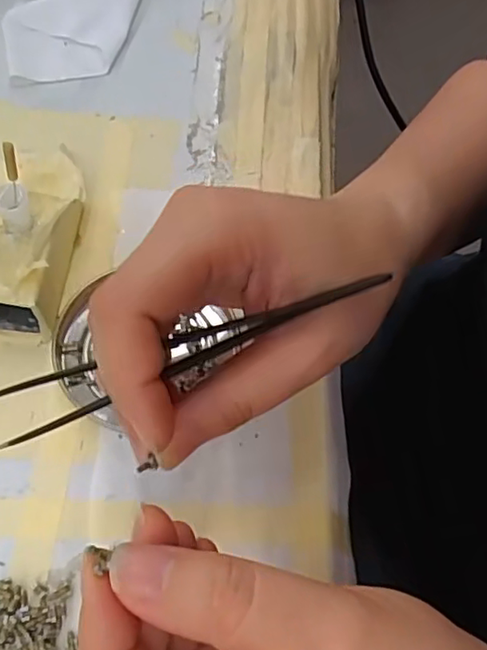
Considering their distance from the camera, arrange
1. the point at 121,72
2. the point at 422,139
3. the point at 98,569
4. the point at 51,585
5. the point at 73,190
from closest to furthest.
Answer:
the point at 98,569 < the point at 51,585 < the point at 73,190 < the point at 422,139 < the point at 121,72

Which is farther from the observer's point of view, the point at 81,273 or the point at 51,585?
the point at 81,273

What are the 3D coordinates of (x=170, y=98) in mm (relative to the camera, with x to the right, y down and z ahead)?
(-43, -129, 340)

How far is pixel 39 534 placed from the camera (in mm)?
223

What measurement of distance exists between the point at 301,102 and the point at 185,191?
0.18m

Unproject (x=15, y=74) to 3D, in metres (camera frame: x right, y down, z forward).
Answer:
(-0.128, -0.139, 0.327)

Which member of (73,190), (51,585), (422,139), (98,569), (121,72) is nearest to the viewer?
(98,569)

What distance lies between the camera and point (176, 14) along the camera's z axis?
36.5 centimetres

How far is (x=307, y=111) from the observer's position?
0.34m

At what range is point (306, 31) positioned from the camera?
365 mm

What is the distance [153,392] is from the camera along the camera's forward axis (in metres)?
0.16

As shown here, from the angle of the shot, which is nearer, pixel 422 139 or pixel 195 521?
pixel 195 521

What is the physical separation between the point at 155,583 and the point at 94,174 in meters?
0.22

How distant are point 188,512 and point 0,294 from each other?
0.11m

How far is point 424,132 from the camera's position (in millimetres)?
309

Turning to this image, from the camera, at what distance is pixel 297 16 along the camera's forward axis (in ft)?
1.20

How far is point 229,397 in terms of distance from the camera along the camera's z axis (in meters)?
0.18

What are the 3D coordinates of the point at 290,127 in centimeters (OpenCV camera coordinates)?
(2.5, -10.9, 33.1)

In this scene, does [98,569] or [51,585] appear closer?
[98,569]

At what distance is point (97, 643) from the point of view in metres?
0.13

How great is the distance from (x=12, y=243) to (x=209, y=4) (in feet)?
0.74

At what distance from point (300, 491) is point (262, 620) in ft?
0.36

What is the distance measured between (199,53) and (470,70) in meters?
0.16
